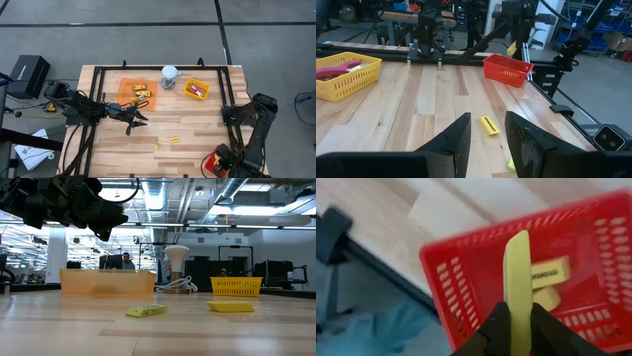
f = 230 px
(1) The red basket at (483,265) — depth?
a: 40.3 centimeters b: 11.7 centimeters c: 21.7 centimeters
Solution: c
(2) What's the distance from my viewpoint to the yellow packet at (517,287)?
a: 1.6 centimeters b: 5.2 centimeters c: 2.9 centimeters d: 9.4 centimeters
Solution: d
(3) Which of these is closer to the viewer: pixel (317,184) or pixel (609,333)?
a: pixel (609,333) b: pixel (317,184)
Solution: a
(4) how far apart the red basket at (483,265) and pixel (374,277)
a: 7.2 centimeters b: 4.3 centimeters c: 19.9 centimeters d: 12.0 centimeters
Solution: d
